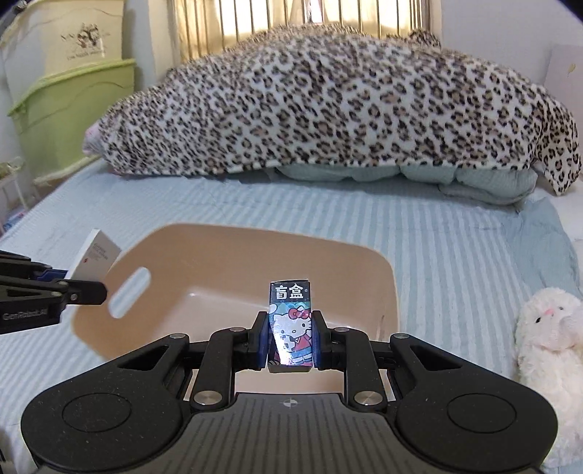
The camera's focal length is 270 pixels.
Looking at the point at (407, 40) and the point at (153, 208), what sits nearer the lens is the point at (153, 208).
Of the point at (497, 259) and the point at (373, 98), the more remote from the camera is the point at (373, 98).
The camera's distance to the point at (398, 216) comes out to 51 cm.
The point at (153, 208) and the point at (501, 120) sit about 82 cm from each other.
